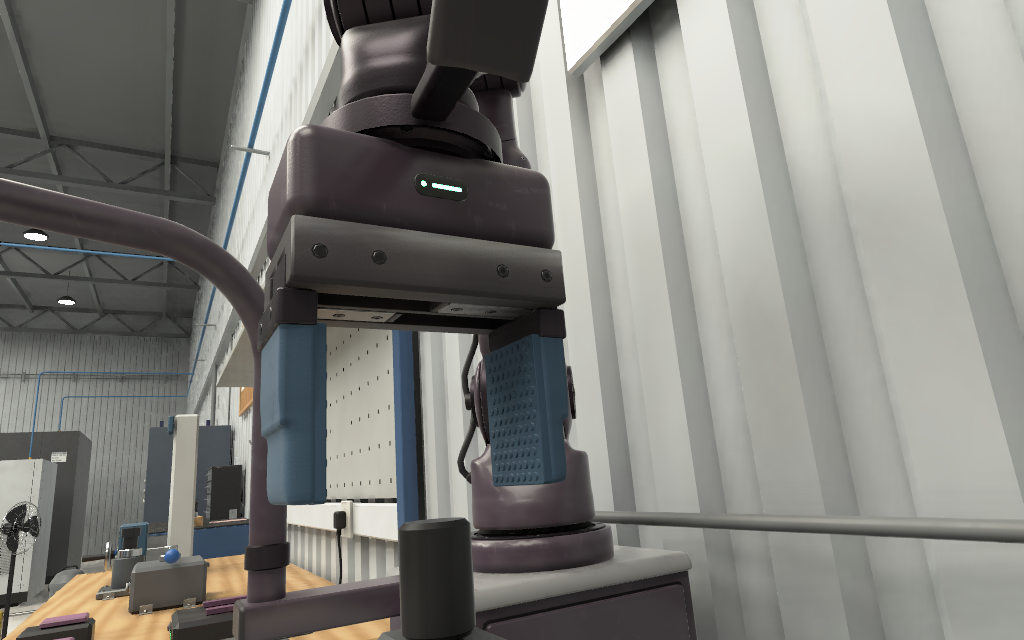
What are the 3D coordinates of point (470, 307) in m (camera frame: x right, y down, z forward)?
(-0.015, -0.004, 0.214)

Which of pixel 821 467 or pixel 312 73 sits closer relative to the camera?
pixel 821 467

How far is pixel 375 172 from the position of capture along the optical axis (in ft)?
0.630

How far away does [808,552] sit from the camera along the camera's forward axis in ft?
1.509

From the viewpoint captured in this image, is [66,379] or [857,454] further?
[66,379]

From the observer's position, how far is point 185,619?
104.1cm

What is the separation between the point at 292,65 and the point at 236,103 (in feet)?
11.762

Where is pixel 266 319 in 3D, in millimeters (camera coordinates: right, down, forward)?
(-77, 0, 189)

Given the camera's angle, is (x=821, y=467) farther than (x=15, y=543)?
No

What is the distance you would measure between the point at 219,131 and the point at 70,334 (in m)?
9.429

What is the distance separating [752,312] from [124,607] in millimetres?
1706

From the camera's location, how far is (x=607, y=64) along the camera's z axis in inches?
28.15

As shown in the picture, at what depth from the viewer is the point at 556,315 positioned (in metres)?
0.220

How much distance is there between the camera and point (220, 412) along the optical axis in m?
5.492

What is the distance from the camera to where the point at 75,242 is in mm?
10254

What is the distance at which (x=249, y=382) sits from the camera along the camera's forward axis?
2.684 m

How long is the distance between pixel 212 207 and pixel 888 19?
10.473 metres

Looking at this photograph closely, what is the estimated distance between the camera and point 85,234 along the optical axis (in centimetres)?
39.4

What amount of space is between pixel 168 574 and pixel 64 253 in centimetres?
1191.1

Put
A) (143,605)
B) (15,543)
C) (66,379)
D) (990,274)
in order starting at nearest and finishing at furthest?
(990,274) < (143,605) < (15,543) < (66,379)

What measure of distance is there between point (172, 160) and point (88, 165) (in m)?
0.945

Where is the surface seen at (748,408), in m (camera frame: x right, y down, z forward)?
(0.201, 0.075, 0.515)

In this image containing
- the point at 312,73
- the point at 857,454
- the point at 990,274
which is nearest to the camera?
the point at 990,274
